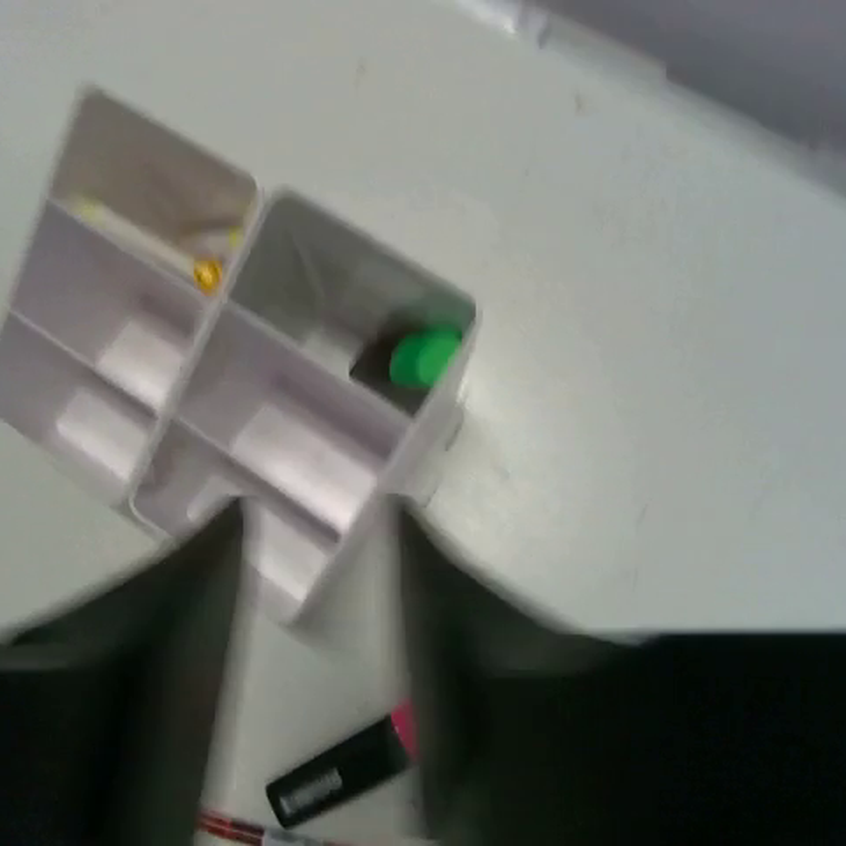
(1) lateral delta fingertips to the cylindrical highlighter
No need to be exact.
Solution: I'd say 2 centimetres right.
(2) Quick sanity check: is the white tray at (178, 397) closer than 8.9 centimetres to the end effector tips?
Solution: No.
(3) Along the gripper's forward direction, how far do the fingertips have left to the cylindrical highlighter? No need to be exact.
Solution: 1 centimetre.
